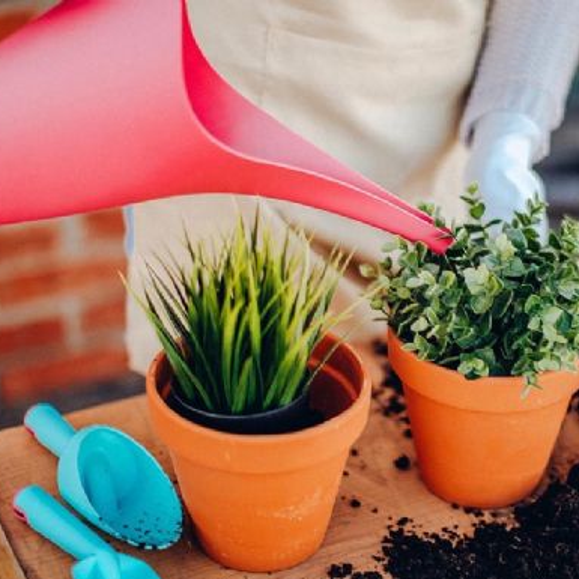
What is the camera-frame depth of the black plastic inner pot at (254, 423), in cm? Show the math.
Edges: (172, 409), (321, 415)
True size parallel to the image plane ≈ 12.2 cm
Size in pixels = √((321 − 172)² + (415 − 409)²) = 149 px
Focal length ≈ 1100 px
Distance = focal length × true size ÷ size in pixels = 1100 × 12.2 ÷ 149 = 90.1 cm
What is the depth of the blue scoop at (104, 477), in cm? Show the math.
Edges: (26, 411), (181, 537)
True size parallel to the image plane ≈ 17.9 cm
Size in pixels = √((181 − 26)² + (537 − 411)²) = 200 px
Distance = focal length × true size ÷ size in pixels = 1100 × 17.9 ÷ 200 = 98.5 cm
